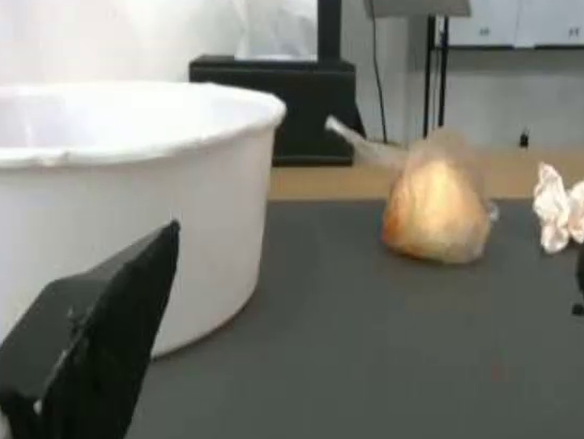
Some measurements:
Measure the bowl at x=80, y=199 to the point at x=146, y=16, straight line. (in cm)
54.5 centimetres
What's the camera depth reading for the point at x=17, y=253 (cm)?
23.6 centimetres
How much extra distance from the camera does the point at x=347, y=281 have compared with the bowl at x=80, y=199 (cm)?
12.8 centimetres
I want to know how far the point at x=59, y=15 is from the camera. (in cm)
72.4 centimetres
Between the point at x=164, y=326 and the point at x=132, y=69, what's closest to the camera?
The point at x=164, y=326
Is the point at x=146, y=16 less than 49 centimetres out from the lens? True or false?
False
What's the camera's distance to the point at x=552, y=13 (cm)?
282.7 centimetres
